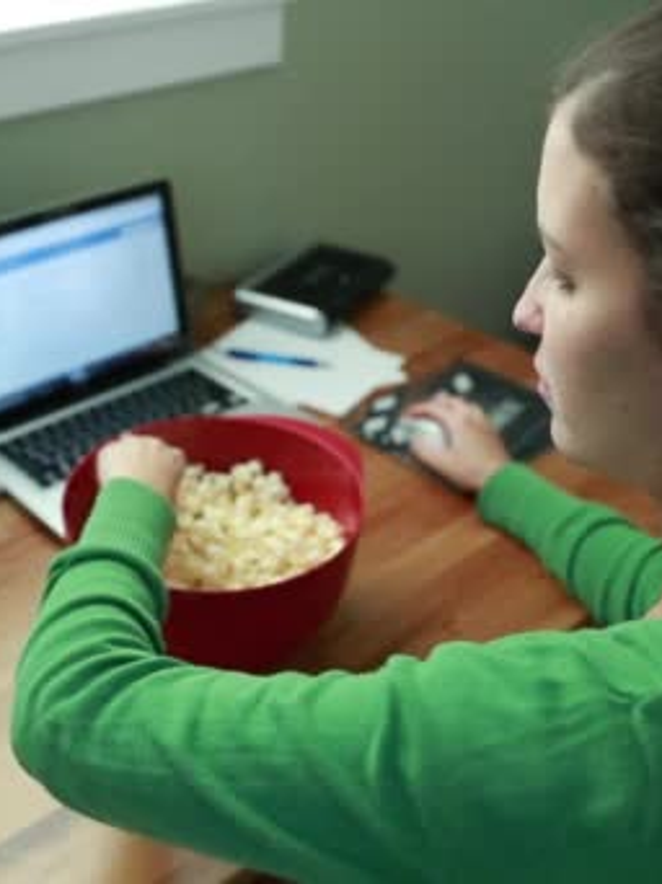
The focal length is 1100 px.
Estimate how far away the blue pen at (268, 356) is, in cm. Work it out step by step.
Opposite edges: (224, 352), (323, 364)
Real size across the view ≈ 11.6 cm
Size in pixels = √((323 - 224)² + (364 - 352)²) = 100 px
Depth = focal length · real size / size in pixels = 1100 · 11.6 / 100 = 127.6 cm
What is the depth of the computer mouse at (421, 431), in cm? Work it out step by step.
Opposite edges: (396, 429), (446, 433)
Real size across the view ≈ 5.1 cm
Size in pixels = √((446 - 396)² + (433 - 429)²) = 50 px
Depth = focal length · real size / size in pixels = 1100 · 5.1 / 50 = 112.2 cm
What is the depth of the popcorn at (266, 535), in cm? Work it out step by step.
Opposite edges: (174, 529), (346, 529)
Real size across the view ≈ 14.2 cm
Size in pixels = 346 - 174 = 172 px
Depth = focal length · real size / size in pixels = 1100 · 14.2 / 172 = 90.8 cm
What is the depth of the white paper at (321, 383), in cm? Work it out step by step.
Opposite edges: (221, 335), (402, 382)
Real size across the view ≈ 21.4 cm
Size in pixels = √((402 - 221)² + (382 - 335)²) = 187 px
Depth = focal length · real size / size in pixels = 1100 · 21.4 / 187 = 125.9 cm
